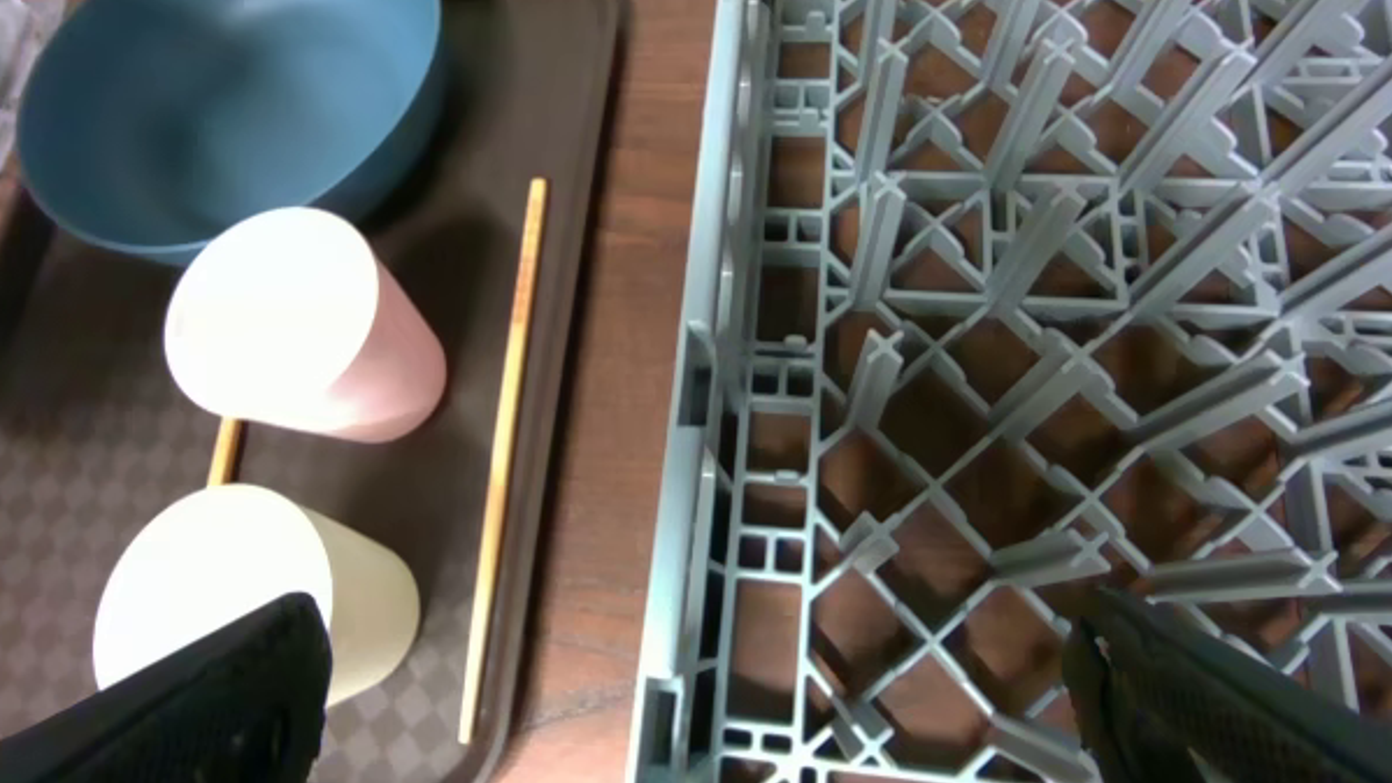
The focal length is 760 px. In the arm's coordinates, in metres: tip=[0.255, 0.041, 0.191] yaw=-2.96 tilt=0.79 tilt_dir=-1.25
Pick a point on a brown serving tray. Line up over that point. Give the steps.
Brown serving tray: at (77, 437)
Going straight down, the gripper lands at: (755, 657)
Offset right in the picture: about -0.310 m
Offset up in the picture: about 0.090 m
Picture right, in the arm's axes = (cos(yaw), sin(yaw)) = (cos(-2.96), sin(-2.96)) = (-0.984, -0.181)
Picture up, in the arm's axes = (-sin(yaw), cos(yaw)) = (0.181, -0.984)
Move = offset right * picture right + offset up * picture up = -0.310 * (-0.984, -0.181) + 0.090 * (0.181, -0.984) = (0.321, -0.032) m
Target = tip + move = (0.255, 0.041) + (0.321, -0.032) = (0.576, 0.009) m
Distance to move = sqrt(0.321^2 + (-0.032)^2) = 0.323 m
Lined up before the move (within 0.02 m)? 0.323 >= 0.02, so no
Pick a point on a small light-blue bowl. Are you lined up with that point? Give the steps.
Small light-blue bowl: at (233, 94)
Going straight down, the gripper lands at: (755, 657)
Offset right in the picture: about -0.266 m
Offset up in the picture: about 0.274 m
Picture right, in the arm's axes = (cos(yaw), sin(yaw)) = (cos(-2.96), sin(-2.96)) = (-0.984, -0.181)
Picture up, in the arm's axes = (-sin(yaw), cos(yaw)) = (0.181, -0.984)
Move = offset right * picture right + offset up * picture up = -0.266 * (-0.984, -0.181) + 0.274 * (0.181, -0.984) = (0.311, -0.221) m
Target = tip + move = (0.255, 0.041) + (0.311, -0.221) = (0.566, -0.180) m
Distance to move = sqrt(0.311^2 + (-0.221)^2) = 0.382 m
Lined up (within 0.02 m)? 0.382 >= 0.02, so no
